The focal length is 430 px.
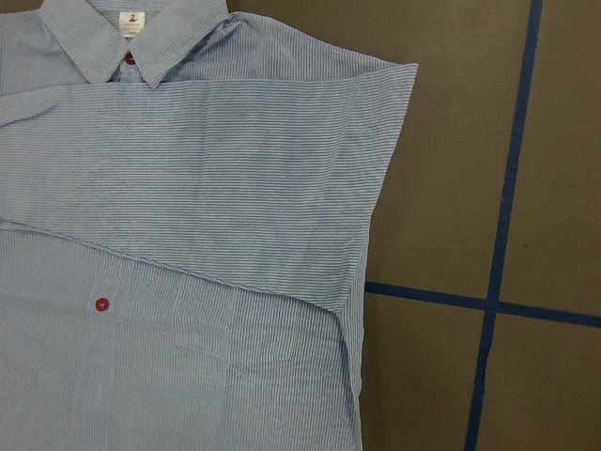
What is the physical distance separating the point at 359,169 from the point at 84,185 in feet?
0.866

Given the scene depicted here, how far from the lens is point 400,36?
0.393 m

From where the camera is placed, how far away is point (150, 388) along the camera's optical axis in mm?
411

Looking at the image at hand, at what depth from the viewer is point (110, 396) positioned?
0.415m

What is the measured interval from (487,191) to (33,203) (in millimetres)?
429

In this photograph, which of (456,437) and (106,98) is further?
(106,98)

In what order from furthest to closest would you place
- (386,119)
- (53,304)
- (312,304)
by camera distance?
(53,304) > (312,304) > (386,119)

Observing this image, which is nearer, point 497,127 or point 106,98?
point 497,127

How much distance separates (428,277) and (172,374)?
0.254 meters

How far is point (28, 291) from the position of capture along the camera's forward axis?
42.6 centimetres

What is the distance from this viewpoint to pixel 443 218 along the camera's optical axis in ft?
1.268

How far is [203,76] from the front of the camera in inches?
16.12

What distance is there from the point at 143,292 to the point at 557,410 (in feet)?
1.264

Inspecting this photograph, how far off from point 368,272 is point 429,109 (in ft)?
0.511

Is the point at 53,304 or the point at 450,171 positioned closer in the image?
the point at 450,171

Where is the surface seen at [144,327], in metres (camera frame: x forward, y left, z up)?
(0.411, 0.149, -0.098)

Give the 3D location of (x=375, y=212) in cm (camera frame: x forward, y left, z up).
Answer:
(39.3, -6.6, 1.0)

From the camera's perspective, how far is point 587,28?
0.377 metres

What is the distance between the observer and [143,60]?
0.409 meters

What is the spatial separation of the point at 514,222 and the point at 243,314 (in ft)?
0.833

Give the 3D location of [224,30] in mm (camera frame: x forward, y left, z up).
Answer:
(404, 71, 180)

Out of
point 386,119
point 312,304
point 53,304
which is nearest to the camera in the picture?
point 386,119

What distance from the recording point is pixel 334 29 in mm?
400
